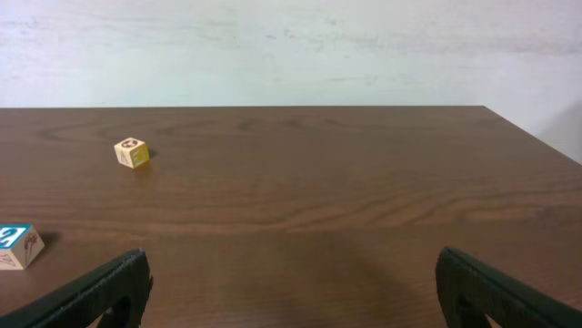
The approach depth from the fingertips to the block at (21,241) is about 5.7 inches.
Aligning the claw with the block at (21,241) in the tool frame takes 9.8 inches to the left and 4.3 inches down.
